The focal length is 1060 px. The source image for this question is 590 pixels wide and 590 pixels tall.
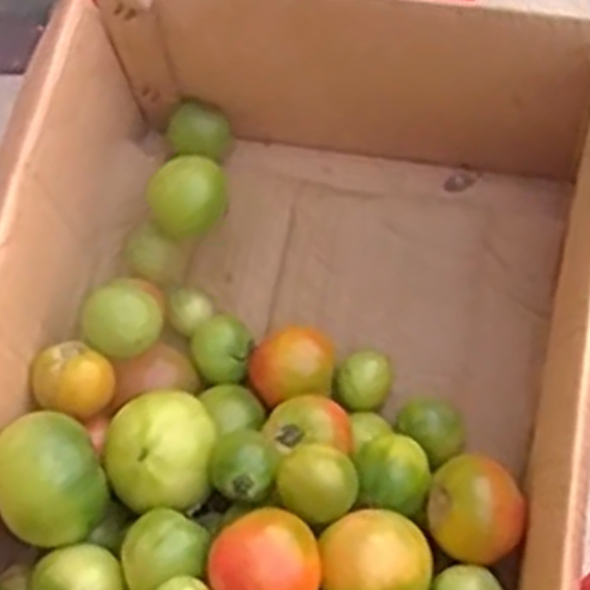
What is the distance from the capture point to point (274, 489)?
1.732 feet

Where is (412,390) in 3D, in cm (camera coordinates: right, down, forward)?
(6.8, 5.6, 62.2)

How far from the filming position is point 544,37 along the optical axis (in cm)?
56.6

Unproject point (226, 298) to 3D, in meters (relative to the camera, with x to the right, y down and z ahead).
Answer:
(-0.043, 0.002, 0.653)

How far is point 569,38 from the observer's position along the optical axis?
563mm

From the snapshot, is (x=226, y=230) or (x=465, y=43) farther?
(x=226, y=230)

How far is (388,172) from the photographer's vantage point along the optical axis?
690mm

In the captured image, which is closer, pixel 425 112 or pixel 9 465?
pixel 9 465

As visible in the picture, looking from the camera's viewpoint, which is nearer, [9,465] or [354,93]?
[9,465]

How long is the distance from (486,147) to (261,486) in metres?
0.27

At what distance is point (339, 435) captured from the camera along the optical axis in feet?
1.83

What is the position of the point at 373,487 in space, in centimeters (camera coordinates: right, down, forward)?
(3.9, 9.7, 53.7)

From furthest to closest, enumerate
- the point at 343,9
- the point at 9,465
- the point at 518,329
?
the point at 518,329 → the point at 343,9 → the point at 9,465

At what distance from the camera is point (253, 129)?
0.69 metres

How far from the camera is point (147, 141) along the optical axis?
0.72 meters

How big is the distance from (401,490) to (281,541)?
7.7cm

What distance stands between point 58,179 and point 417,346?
0.23 m

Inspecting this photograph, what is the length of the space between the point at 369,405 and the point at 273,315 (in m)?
0.09

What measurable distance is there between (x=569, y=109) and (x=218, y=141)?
21.7 centimetres

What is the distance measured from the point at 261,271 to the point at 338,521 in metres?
0.19

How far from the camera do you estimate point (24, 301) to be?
1.843 ft

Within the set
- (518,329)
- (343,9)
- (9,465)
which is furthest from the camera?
(518,329)

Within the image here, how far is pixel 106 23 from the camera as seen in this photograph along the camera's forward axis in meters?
0.61
